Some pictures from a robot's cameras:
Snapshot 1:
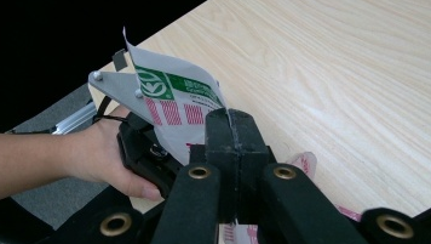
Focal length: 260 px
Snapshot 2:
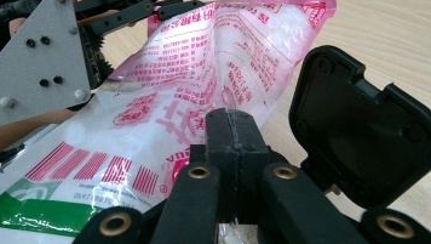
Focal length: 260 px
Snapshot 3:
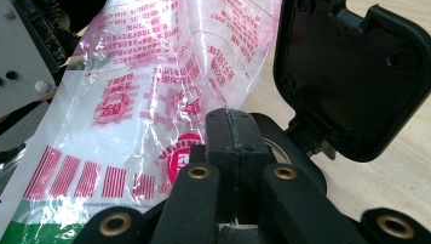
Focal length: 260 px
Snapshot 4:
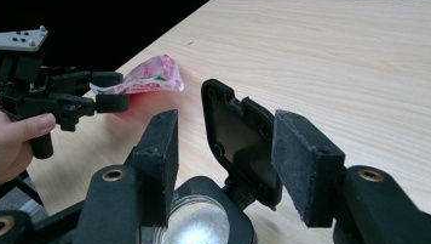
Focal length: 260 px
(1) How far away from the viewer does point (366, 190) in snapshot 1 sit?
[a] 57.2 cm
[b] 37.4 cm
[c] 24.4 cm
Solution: [c]
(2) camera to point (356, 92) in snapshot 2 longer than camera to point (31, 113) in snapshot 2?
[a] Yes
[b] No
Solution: [b]
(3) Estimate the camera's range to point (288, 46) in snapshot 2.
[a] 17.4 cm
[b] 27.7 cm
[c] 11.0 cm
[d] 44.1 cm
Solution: [a]
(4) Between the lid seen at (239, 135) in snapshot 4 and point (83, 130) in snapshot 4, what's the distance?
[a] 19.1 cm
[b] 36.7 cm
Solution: [b]
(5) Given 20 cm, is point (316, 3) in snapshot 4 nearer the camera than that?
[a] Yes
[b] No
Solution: [b]
